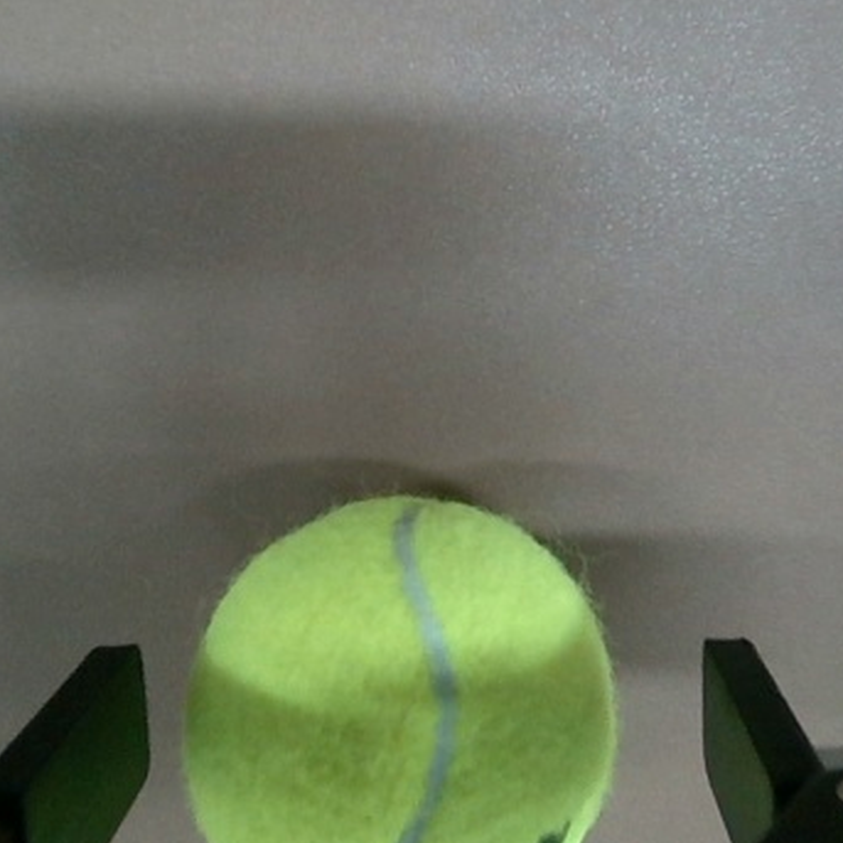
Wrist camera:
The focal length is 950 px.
The Euclidean distance from the gripper fingertips to the yellow-green tennis ball @ (404,704) is 32 mm.
